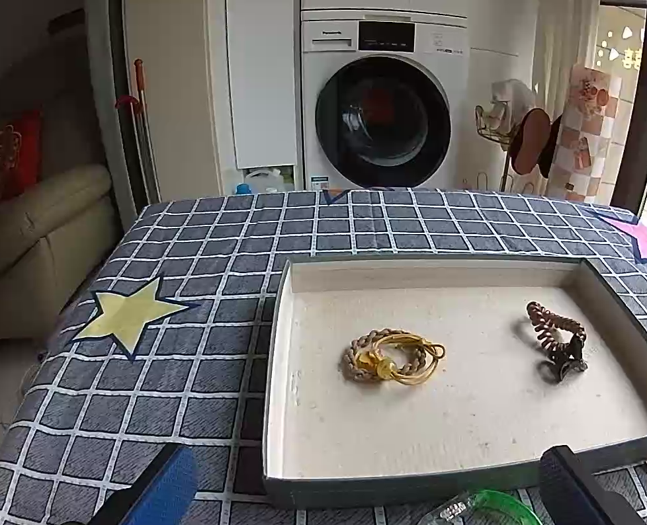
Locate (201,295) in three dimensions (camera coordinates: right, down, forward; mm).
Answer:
(-116, 29, 374)

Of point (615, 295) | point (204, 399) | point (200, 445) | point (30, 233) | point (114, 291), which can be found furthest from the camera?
point (30, 233)

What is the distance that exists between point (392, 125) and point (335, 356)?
1.209 metres

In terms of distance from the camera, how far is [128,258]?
446 mm

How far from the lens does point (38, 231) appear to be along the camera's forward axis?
2.877ft

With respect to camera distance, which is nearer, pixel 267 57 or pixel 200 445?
pixel 200 445

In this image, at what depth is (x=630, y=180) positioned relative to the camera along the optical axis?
106.2cm

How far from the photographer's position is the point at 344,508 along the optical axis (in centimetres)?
19.2

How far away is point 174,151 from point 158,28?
1.300 ft

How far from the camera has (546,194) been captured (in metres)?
1.169

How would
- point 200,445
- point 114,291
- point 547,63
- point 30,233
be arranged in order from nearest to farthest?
point 200,445
point 114,291
point 30,233
point 547,63

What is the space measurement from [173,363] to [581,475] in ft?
0.951

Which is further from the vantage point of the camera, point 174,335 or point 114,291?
point 114,291

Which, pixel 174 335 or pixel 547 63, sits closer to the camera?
pixel 174 335

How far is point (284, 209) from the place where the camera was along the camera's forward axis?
0.535 m

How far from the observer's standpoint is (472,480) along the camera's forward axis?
17.6 cm

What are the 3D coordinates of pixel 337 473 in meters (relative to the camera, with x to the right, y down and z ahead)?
(0.006, 0.120, 0.211)

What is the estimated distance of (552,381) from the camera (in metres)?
0.255

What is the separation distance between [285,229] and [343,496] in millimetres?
345

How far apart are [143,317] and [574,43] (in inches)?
59.50

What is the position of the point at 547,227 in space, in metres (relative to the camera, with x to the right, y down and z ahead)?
(0.293, -0.055, 0.483)

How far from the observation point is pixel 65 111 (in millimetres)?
1245

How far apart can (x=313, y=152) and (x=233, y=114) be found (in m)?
0.340
